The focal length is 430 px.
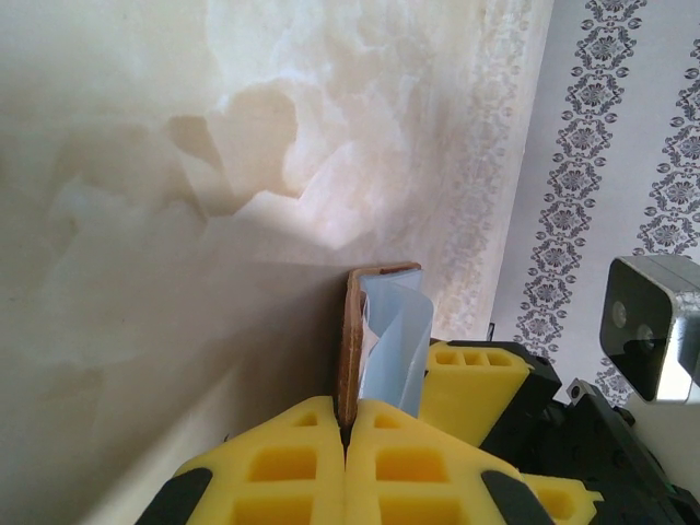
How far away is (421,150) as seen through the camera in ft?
0.658

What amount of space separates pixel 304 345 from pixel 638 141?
64.6cm

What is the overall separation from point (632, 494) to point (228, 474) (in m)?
0.129

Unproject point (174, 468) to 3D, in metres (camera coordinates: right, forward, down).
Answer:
(-0.037, 0.095, 0.045)

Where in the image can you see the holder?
[351, 339]

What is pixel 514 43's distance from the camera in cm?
35.7

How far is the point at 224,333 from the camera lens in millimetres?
101

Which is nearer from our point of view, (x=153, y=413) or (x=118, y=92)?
(x=118, y=92)

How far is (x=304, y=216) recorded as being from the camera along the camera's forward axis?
12.1cm

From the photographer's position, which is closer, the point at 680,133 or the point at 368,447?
the point at 368,447

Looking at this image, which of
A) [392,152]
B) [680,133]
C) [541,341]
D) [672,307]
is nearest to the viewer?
[672,307]

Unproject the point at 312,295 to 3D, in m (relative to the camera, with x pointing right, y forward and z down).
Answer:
(-0.010, 0.135, 0.009)

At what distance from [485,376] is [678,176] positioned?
1.893ft

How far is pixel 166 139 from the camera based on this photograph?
0.075 metres

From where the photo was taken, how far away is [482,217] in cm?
39.1

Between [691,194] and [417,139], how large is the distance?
580mm

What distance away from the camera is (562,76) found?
61.0cm

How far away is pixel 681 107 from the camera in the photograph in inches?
21.99
